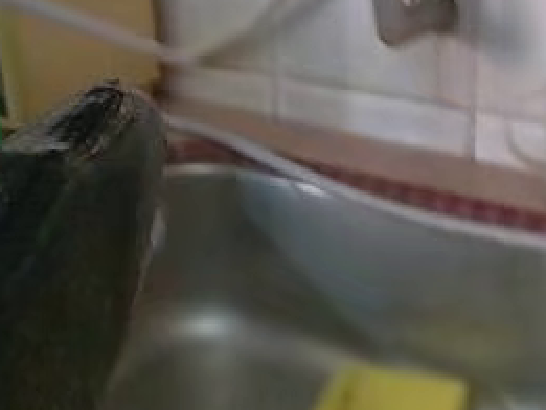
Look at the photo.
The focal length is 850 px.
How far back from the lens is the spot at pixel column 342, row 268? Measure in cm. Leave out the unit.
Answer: 61.2
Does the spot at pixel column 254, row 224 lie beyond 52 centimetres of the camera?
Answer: Yes
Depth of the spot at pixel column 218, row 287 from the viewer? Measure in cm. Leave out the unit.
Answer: 68.2
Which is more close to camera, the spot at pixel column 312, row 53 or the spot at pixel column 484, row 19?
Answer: spot at pixel column 484, row 19
